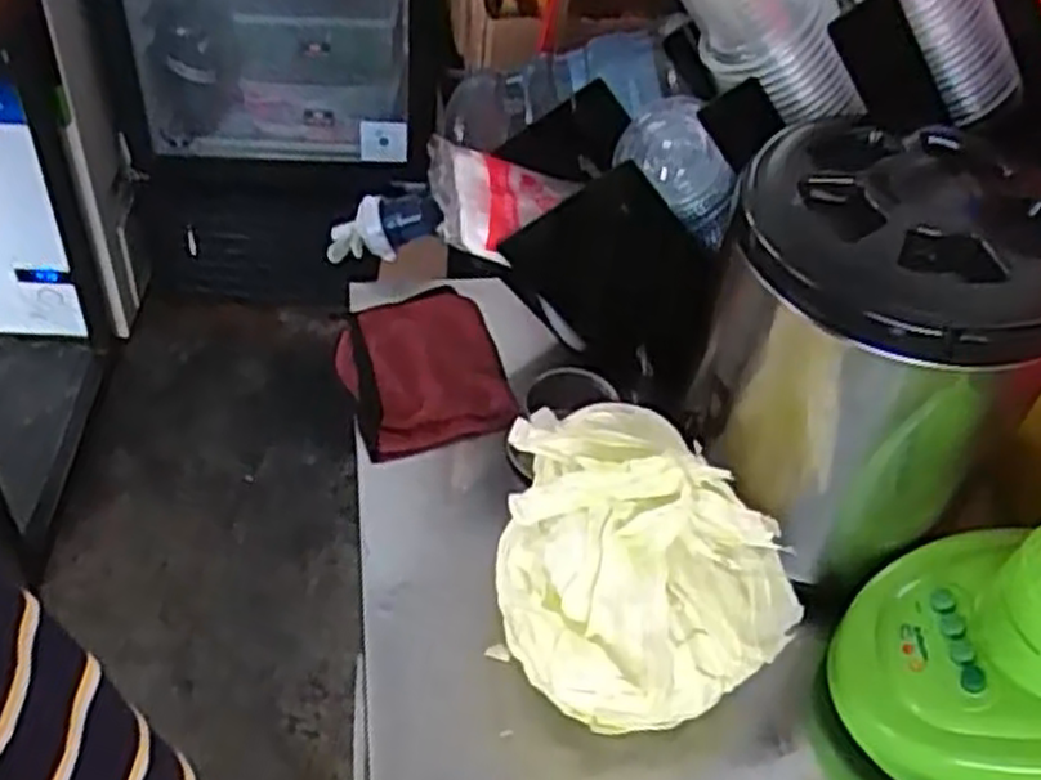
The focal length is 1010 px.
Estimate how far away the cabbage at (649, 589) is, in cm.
62.3
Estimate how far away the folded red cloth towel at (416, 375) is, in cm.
84.6
